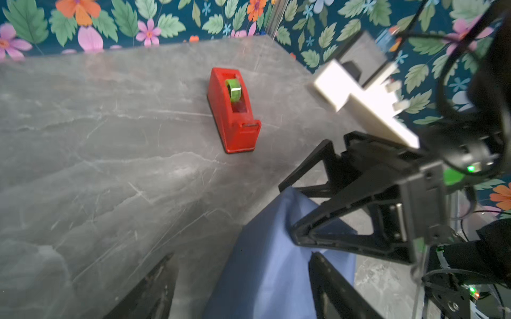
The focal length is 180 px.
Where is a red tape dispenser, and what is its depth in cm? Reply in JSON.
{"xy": [238, 126], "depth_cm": 29.1}
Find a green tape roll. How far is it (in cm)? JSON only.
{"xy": [233, 84], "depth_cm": 32.5}
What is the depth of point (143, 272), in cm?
20.9
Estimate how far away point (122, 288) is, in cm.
19.6
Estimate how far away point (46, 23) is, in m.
0.319
